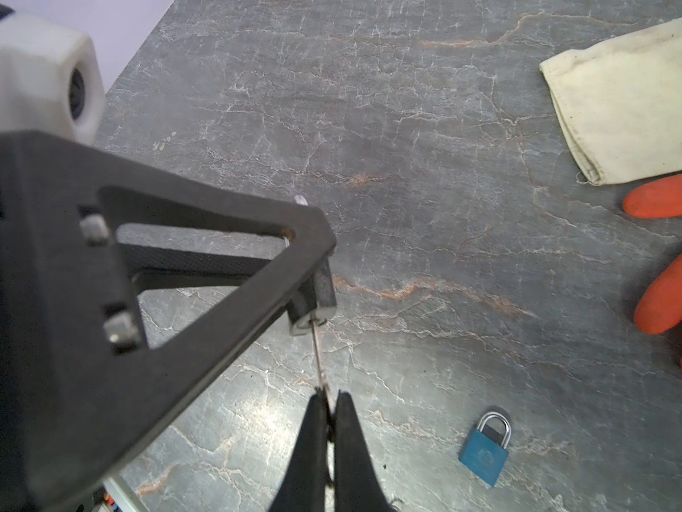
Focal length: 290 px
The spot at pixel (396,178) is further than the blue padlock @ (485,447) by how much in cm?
Approx. 7.4 centimeters.

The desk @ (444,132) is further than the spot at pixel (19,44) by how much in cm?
Approx. 20.6 centimeters.

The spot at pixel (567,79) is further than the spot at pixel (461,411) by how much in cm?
Approx. 4.1 centimeters.

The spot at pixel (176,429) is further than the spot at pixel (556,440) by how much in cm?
Approx. 4.9 centimeters.

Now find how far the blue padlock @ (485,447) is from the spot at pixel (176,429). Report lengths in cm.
Approx. 26.0 centimeters.

